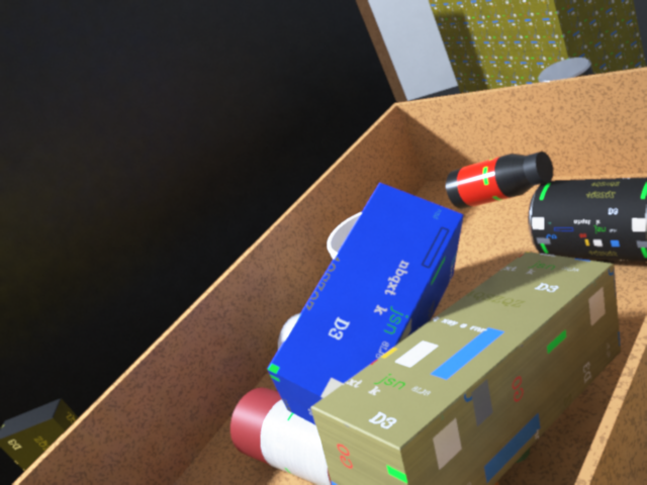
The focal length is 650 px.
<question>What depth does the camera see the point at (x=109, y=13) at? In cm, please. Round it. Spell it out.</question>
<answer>ninety-four centimetres</answer>
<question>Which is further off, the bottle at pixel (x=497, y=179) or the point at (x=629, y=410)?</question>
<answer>the bottle at pixel (x=497, y=179)</answer>
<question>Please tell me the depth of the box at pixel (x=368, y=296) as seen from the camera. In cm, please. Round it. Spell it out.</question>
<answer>forty-two centimetres</answer>
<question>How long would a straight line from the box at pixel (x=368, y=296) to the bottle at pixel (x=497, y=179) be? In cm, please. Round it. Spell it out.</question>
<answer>twenty-six centimetres</answer>
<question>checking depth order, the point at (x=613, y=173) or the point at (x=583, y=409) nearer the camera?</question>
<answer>the point at (x=583, y=409)</answer>
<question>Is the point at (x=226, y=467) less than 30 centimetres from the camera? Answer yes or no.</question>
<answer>no</answer>
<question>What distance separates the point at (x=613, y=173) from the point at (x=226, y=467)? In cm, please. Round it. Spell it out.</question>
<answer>fifty-one centimetres</answer>
